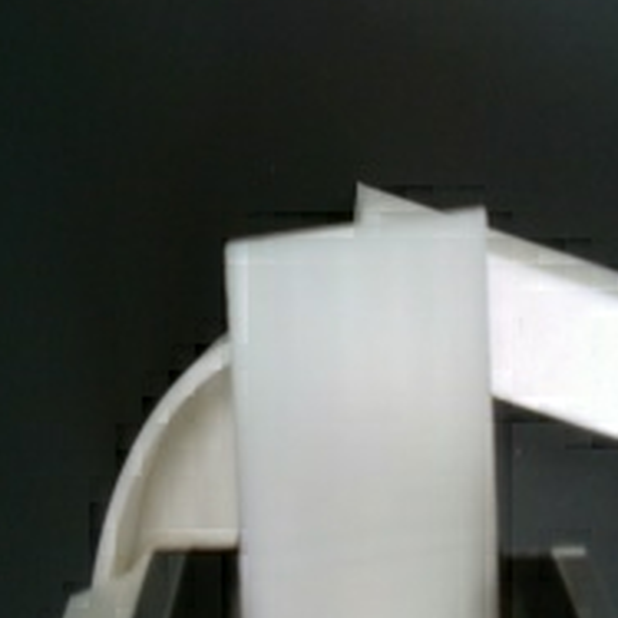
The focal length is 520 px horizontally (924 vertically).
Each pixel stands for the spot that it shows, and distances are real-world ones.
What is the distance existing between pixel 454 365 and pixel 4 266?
0.147 m

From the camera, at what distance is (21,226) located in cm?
16.5

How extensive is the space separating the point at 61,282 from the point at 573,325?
0.148m

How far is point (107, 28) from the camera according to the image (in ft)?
0.509

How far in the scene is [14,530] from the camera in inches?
7.04

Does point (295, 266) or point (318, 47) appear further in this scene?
point (318, 47)

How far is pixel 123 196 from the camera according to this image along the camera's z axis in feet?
0.530

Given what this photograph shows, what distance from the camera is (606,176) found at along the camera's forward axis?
15.3 centimetres

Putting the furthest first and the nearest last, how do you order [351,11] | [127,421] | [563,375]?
1. [127,421]
2. [351,11]
3. [563,375]

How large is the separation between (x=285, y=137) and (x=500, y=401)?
8.3 cm

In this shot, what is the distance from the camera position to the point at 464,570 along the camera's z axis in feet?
0.255

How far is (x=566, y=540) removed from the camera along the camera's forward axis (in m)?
0.170

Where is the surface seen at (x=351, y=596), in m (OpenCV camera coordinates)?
(0.006, 0.024, 0.078)

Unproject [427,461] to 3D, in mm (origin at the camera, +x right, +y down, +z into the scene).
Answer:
(18, 13, 78)

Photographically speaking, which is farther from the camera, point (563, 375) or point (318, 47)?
point (318, 47)

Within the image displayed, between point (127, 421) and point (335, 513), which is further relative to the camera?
point (127, 421)

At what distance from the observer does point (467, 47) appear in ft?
0.494

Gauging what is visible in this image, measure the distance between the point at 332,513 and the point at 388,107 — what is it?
3.68 inches

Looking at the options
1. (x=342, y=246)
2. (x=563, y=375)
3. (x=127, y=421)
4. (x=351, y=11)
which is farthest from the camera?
(x=127, y=421)

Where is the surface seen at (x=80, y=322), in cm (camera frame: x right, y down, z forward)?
(-7.1, 0.2, 16.8)

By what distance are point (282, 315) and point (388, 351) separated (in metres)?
0.016

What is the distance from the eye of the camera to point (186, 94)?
157 mm
